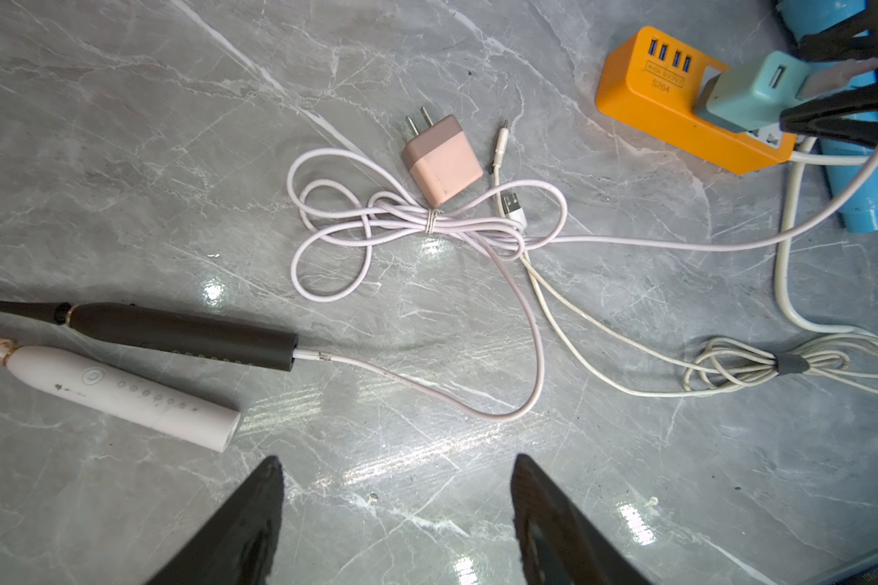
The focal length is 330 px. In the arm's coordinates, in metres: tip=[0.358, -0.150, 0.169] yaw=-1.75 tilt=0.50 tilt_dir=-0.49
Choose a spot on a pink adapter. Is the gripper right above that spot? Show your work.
Pink adapter: pixel (439, 159)
Where the gripper would land: (367, 363)
Gap right in the image ≈ 0.048 m
Gap up in the image ≈ 0.134 m
Image right, in the arm's axes = (cos(yaw), sin(yaw)) = (cos(-1.75), sin(-1.75)) = (-0.178, -0.984)
Image up, in the arm's axes = (-sin(yaw), cos(yaw)) = (0.984, -0.178)
Move = gap right × image right + gap up × image up = 0.048 × (-0.178, -0.984) + 0.134 × (0.984, -0.178) = (0.123, -0.071) m
Target = tip + move = (0.358, -0.150) + (0.123, -0.071) = (0.481, -0.221) m
Length of the move = √(0.123² + (-0.071)²) = 0.142 m
Lined up (within 0.02 m)? 0.142 ≥ 0.02, so no
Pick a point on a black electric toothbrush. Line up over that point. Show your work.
Black electric toothbrush: pixel (179, 333)
Where the gripper would land: (367, 363)
Gap right in the image ≈ -0.118 m
Gap up in the image ≈ 0.025 m
Image right, in the arm's axes = (cos(yaw), sin(yaw)) = (cos(-1.75), sin(-1.75)) = (-0.178, -0.984)
Image up, in the arm's axes = (-sin(yaw), cos(yaw)) = (0.984, -0.178)
Move = gap right × image right + gap up × image up = -0.118 × (-0.178, -0.984) + 0.025 × (0.984, -0.178) = (0.046, 0.112) m
Target = tip + move = (0.358, -0.150) + (0.046, 0.112) = (0.404, -0.038) m
Length of the move = √(0.046² + 0.112²) = 0.121 m
Already lined up (within 0.02 m)? 0.121 ≥ 0.02, so no
